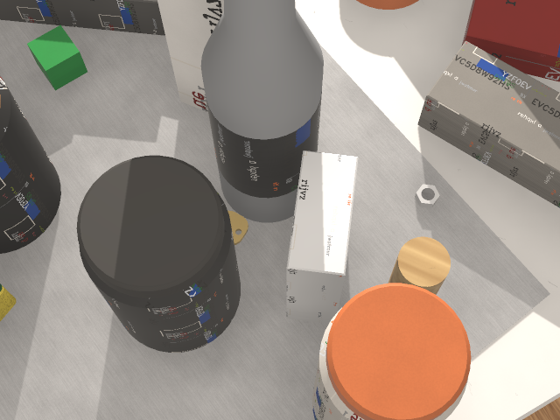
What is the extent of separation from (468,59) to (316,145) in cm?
12.5

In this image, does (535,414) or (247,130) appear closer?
(247,130)

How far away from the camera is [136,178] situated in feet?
1.369

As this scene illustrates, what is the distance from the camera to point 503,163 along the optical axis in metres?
0.538

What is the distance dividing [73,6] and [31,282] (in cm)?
18.4

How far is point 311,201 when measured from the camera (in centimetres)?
43.9

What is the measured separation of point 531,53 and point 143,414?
1.082 feet

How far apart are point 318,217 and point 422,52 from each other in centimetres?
20.2

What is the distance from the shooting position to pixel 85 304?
1.703ft

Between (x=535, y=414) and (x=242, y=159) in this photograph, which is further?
(x=535, y=414)

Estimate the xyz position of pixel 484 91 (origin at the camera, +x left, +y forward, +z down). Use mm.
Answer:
(-125, 529, -73)

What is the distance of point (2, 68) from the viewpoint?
0.581 meters

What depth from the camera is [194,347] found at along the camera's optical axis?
49.9cm

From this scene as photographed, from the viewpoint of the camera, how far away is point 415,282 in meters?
0.440

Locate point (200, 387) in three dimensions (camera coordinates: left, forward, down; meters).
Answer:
(0.046, 0.500, 0.103)

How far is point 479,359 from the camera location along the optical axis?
0.506 meters

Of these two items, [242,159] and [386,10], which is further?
[386,10]

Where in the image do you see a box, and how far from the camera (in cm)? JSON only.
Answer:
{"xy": [320, 236], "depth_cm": 43.1}
